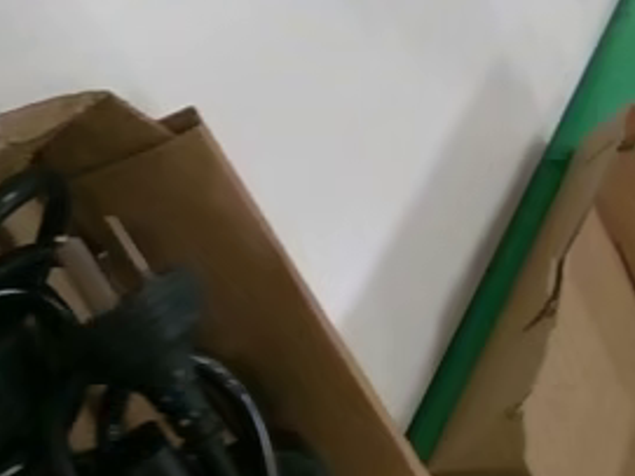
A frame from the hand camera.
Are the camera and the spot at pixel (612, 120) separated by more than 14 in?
Yes
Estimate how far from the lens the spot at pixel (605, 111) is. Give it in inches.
22.6 in
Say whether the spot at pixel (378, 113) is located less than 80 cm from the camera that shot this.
Yes
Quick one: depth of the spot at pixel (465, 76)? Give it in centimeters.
46.1 cm
